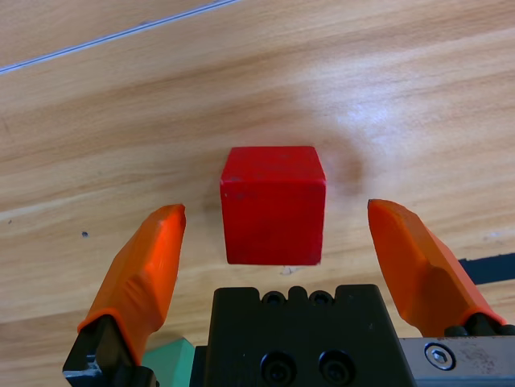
How far off is the red cube from whoever took this picture, in centimeters? Number only.
12.1
I need the width of the red cube. (in centimeters) Number only.
3.9
